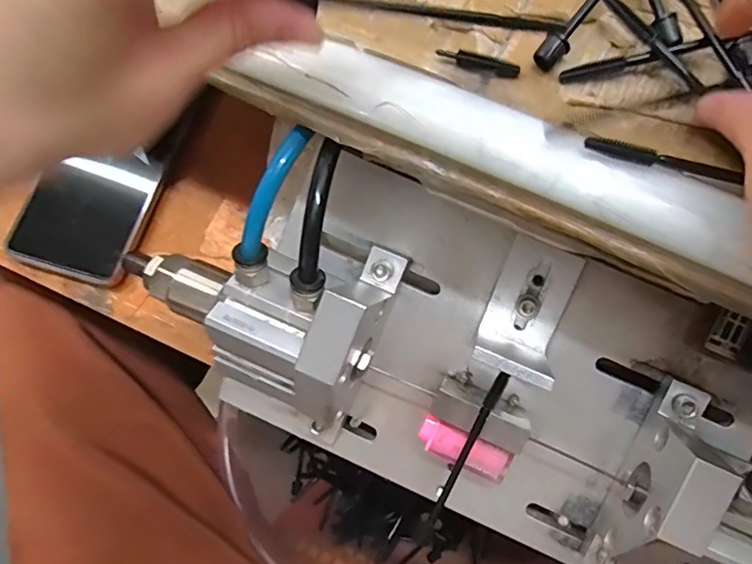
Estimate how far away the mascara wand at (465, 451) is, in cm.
25.8
